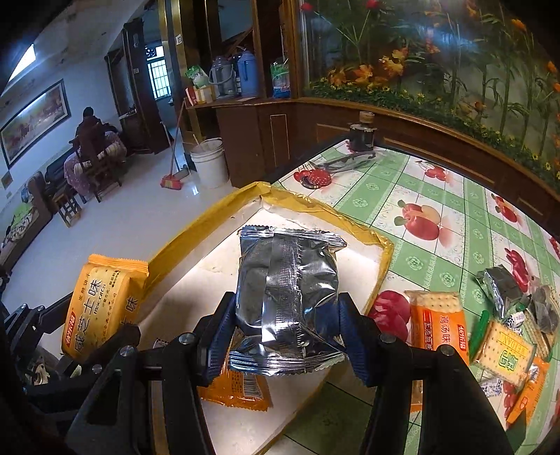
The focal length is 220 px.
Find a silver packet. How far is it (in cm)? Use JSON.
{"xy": [286, 305], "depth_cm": 10.5}
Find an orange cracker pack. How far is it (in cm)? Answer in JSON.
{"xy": [107, 294], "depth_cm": 10.8}
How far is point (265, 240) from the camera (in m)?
0.132
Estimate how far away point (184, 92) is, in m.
1.424
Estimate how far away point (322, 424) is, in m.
0.121
